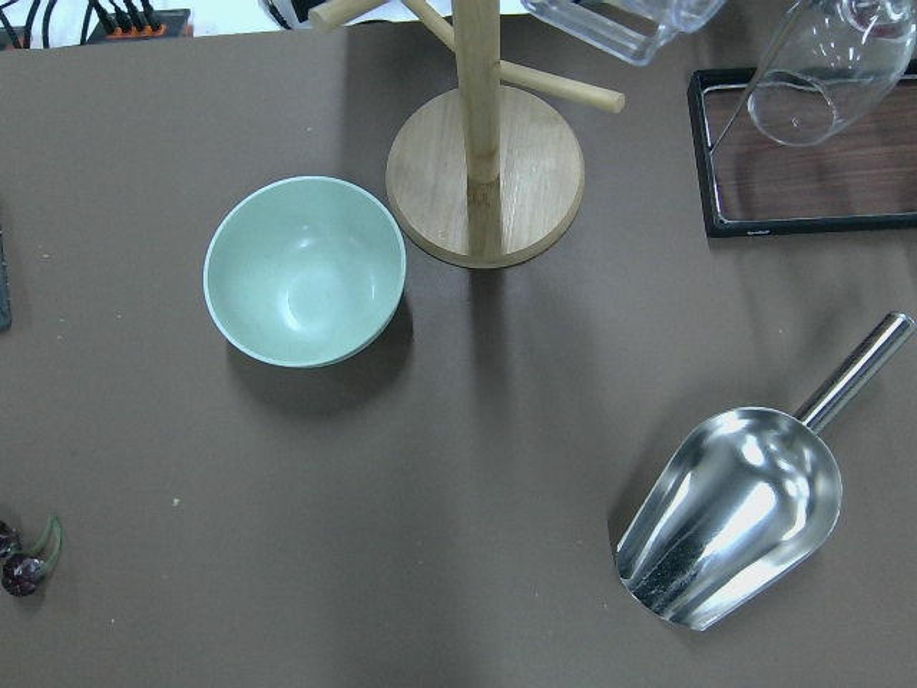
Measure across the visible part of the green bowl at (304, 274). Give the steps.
Actual size ≈ 13.5 cm
Opposite edges: (202, 272), (406, 272)
Size in pixels = 406 - 202 = 204 px
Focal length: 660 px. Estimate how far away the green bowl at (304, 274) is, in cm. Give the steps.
Distance = focal length · actual size / size in pixels = 660 · 13.5 / 204 = 43.7 cm
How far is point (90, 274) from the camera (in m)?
0.503
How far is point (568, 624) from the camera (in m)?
0.423
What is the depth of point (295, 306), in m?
0.478
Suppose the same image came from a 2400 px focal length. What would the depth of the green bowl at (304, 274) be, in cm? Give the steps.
Distance = focal length · actual size / size in pixels = 2400 · 13.5 / 204 = 158.8 cm
